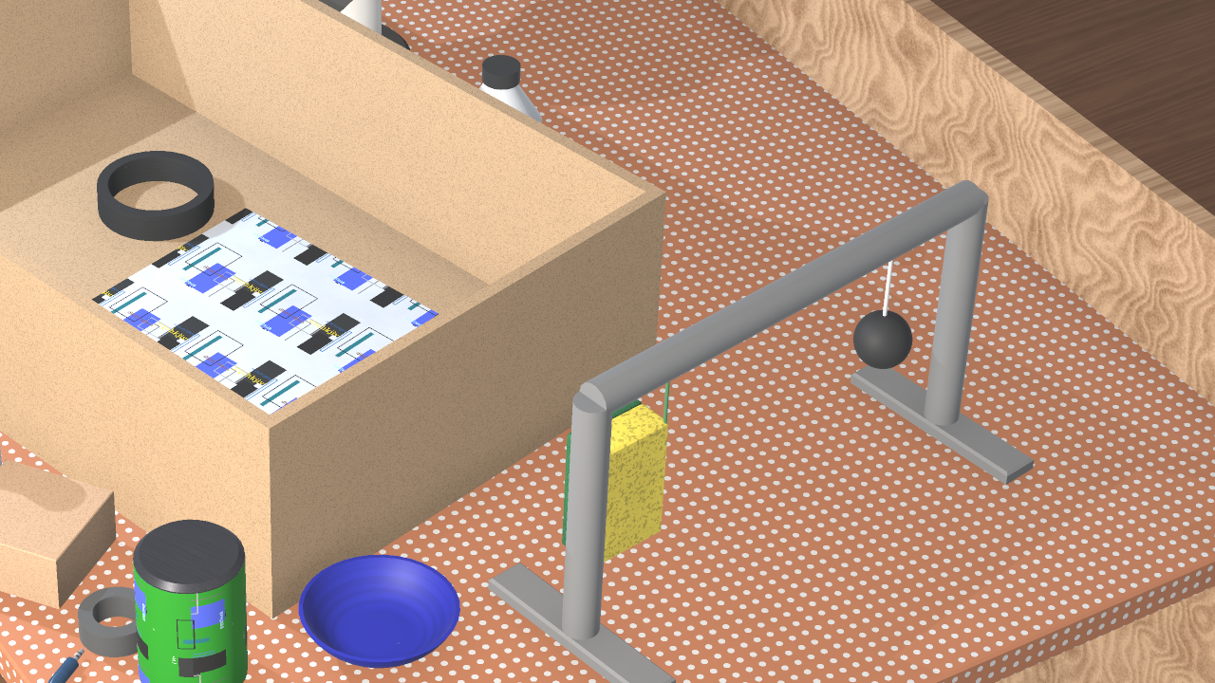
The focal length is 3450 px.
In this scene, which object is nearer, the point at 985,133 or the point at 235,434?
the point at 235,434

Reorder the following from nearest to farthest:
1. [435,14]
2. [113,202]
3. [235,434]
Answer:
[235,434]
[113,202]
[435,14]

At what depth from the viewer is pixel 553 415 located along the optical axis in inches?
100.98

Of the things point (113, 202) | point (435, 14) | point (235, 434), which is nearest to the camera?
point (235, 434)

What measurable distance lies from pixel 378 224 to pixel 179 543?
1.795ft

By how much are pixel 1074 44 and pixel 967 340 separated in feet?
5.63

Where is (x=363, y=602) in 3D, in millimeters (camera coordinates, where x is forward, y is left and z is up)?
(2414, 171, -183)

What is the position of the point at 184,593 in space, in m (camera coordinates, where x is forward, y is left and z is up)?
(2.264, 0.278, -0.165)

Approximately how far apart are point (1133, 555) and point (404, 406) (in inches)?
21.36

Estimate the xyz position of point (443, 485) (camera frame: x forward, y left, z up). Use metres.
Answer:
(2.494, 0.118, -0.104)

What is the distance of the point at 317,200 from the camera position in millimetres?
2806

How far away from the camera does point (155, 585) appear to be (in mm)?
2267

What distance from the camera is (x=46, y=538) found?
2393 mm

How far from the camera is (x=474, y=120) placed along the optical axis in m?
2.65

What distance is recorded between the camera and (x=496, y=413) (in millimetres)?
2504

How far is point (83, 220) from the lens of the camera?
9.086 ft

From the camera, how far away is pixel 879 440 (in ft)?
8.51

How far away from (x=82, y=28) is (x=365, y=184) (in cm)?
29.2

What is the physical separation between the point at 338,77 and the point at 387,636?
55.0 centimetres

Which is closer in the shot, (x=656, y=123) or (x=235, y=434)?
(x=235, y=434)

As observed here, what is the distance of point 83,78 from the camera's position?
2.90 metres

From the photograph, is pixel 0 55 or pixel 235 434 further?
pixel 0 55

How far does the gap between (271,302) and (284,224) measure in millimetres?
106
